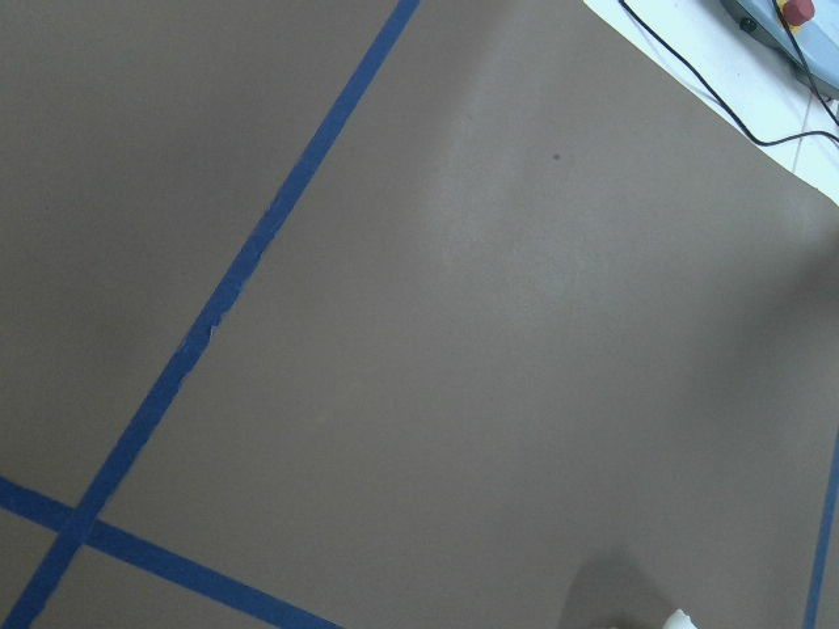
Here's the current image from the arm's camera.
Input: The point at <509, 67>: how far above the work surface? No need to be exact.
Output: Its height is 0 centimeters.
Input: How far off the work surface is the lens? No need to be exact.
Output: It's 28 centimeters up.
